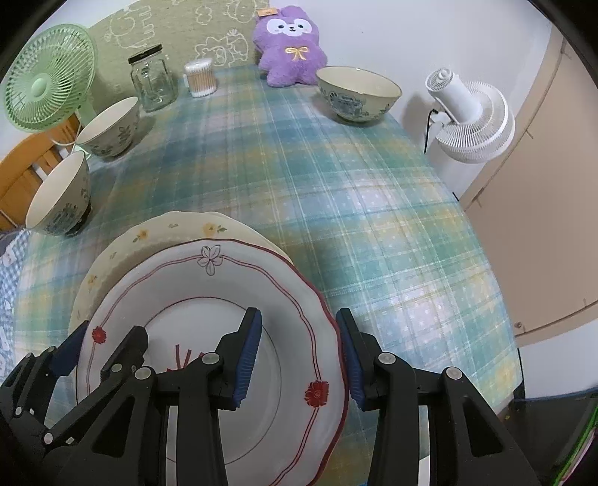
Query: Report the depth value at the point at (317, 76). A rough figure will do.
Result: 0.24 metres from the camera.
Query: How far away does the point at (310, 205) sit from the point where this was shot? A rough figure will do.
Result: About 0.22 metres from the camera.
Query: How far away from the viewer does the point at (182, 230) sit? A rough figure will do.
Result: About 0.15 metres from the camera.
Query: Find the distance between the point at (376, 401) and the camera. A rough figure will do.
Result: 0.06 metres from the camera.
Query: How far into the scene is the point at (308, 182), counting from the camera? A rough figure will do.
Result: The point at (308, 182) sits about 0.23 metres away.
